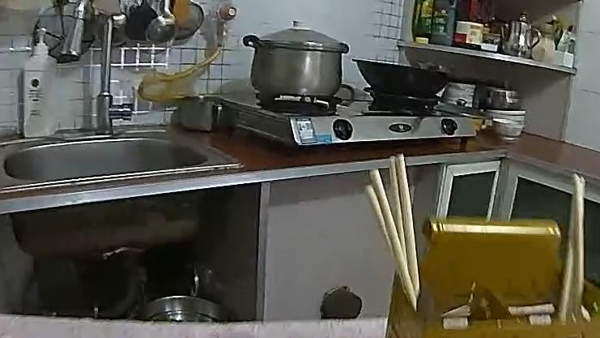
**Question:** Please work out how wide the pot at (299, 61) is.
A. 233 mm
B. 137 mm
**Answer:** A

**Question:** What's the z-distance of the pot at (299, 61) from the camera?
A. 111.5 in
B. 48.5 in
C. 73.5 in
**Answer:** B

